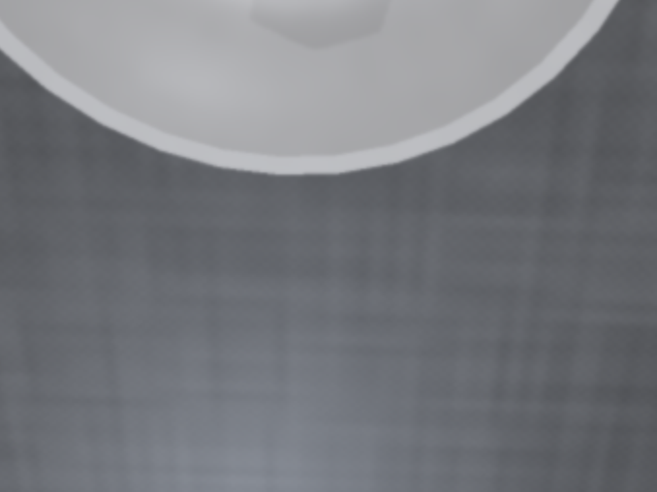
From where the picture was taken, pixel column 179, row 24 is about 16.5 cm away.
